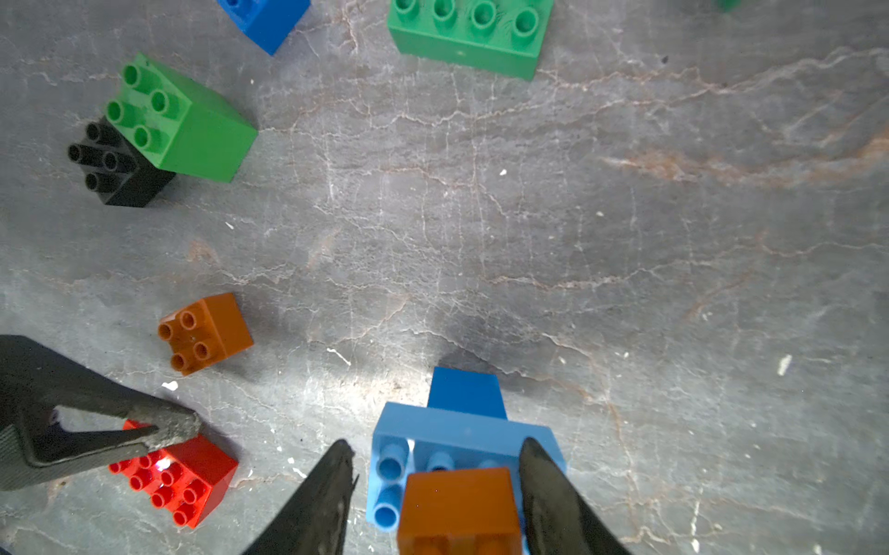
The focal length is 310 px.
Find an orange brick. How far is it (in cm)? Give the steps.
Position in the image: (205, 332)
Edges: (191, 304), (215, 362)
Size in pixels = √((215 − 191)² + (362 − 304)²) = 63 px
True size ≈ 3.1 cm
Distance = focal length × true size ÷ size in pixels = 310 × 3.1 ÷ 63 = 15.3 cm
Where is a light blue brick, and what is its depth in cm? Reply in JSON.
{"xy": [458, 440], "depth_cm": 10.5}
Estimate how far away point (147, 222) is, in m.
0.184
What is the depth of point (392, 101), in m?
0.151
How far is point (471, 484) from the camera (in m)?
0.083
